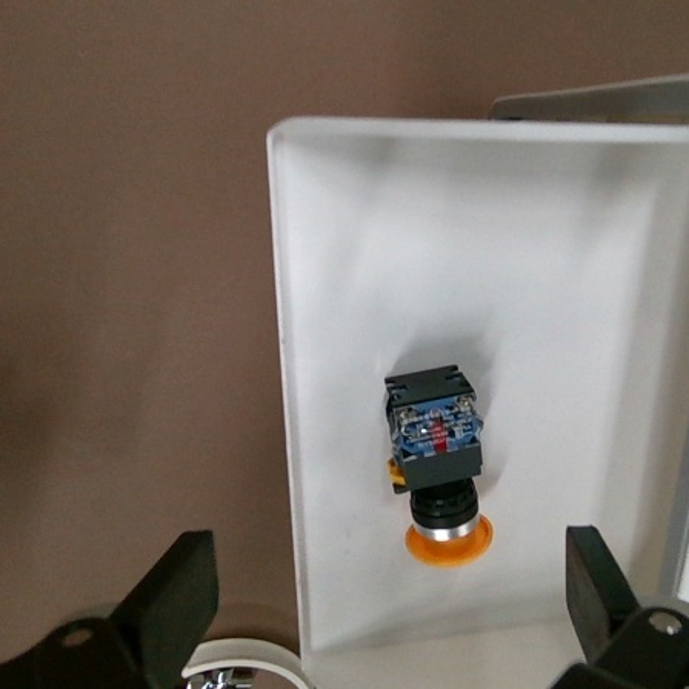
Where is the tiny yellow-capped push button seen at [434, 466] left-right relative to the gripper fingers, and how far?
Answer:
Right: 1.2cm.
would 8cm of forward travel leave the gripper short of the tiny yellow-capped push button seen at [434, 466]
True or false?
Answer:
False.
